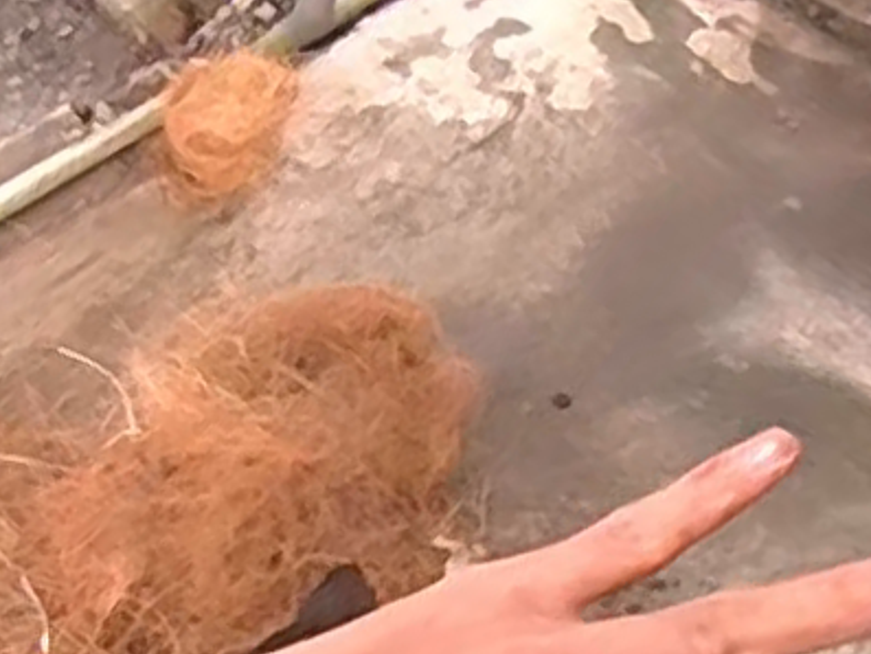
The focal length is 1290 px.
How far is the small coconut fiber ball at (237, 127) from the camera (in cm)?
95.5
